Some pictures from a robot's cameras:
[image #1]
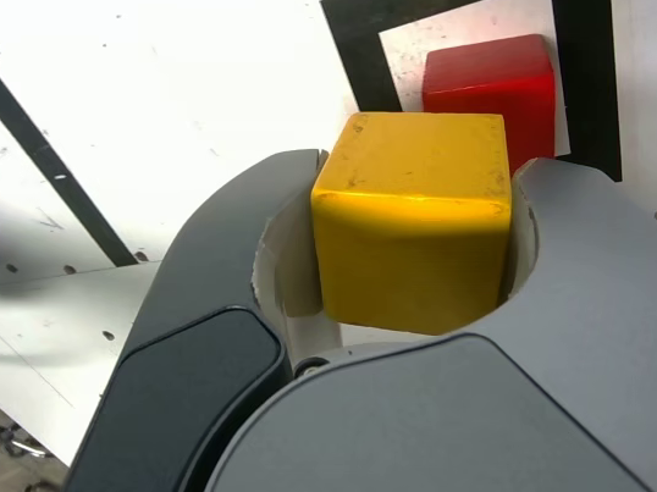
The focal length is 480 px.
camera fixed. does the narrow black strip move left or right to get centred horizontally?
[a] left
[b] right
[b]
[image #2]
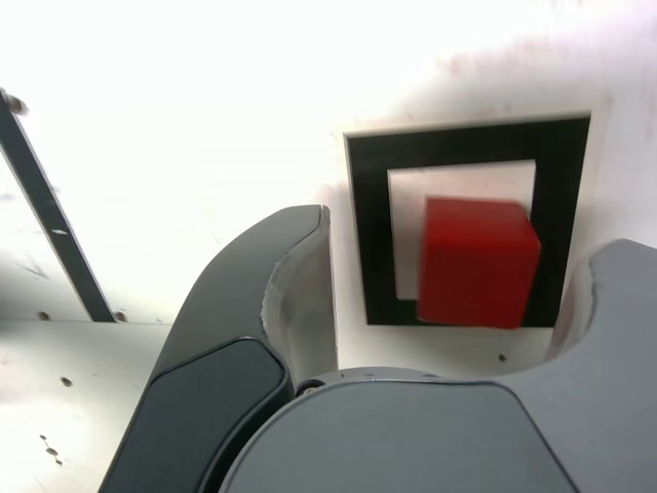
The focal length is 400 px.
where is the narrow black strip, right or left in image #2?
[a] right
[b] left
[b]
